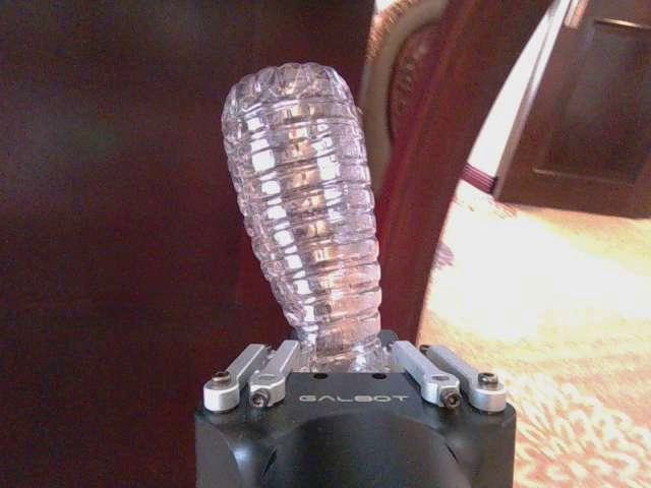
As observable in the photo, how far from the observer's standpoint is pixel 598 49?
159.2 centimetres

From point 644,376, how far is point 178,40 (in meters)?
1.170

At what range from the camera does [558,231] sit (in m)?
1.658

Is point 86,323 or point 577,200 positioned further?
point 577,200

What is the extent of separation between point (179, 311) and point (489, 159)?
173.0 centimetres

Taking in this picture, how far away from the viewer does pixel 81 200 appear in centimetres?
66.4

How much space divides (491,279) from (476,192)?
879 mm

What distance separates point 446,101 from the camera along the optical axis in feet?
1.077

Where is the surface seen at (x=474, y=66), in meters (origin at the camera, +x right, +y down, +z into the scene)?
(0.123, -0.143, 0.313)

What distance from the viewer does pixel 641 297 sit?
4.055ft

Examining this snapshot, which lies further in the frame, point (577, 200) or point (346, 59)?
point (577, 200)

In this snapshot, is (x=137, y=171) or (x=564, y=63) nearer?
(x=137, y=171)

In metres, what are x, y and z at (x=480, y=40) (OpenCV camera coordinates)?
(0.122, -0.157, 0.299)

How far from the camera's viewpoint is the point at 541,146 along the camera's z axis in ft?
5.830

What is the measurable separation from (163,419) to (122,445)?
6.0 centimetres

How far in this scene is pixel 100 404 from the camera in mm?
573

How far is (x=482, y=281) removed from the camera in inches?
46.71
